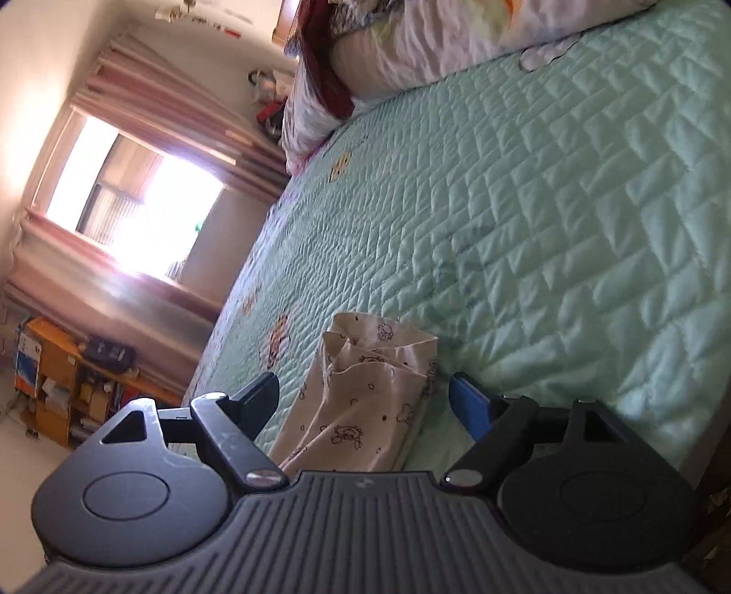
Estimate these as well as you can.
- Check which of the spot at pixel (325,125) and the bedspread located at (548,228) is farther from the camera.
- The spot at pixel (325,125).
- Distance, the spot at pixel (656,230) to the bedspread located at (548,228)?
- 4.5 cm.
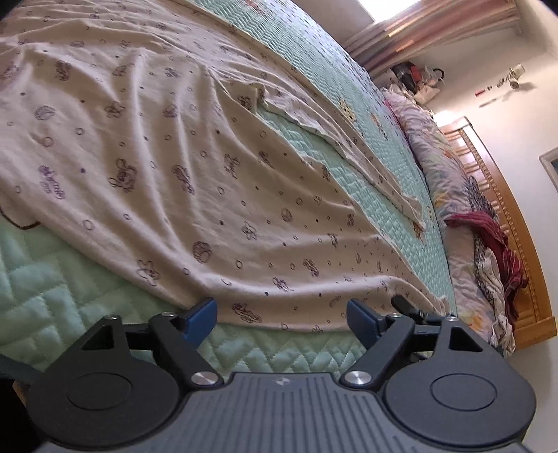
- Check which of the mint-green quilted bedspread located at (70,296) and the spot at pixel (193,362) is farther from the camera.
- The mint-green quilted bedspread located at (70,296).
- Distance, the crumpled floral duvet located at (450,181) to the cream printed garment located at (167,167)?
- 123.8 cm.
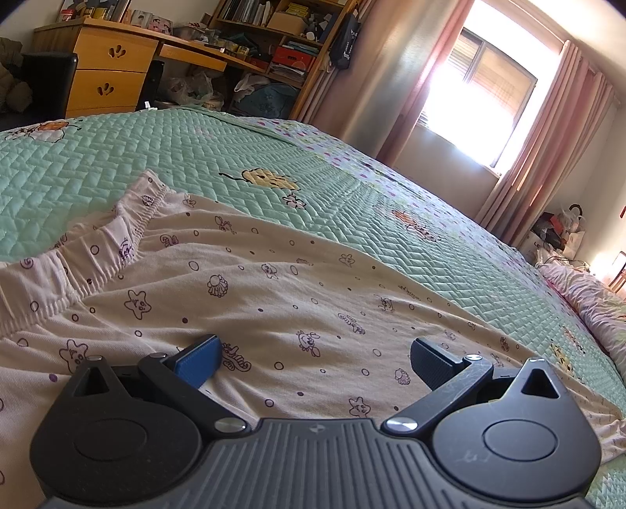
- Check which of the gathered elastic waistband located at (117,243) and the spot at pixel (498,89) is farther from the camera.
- The spot at pixel (498,89).
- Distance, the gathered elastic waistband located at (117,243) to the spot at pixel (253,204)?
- 16.7 cm.
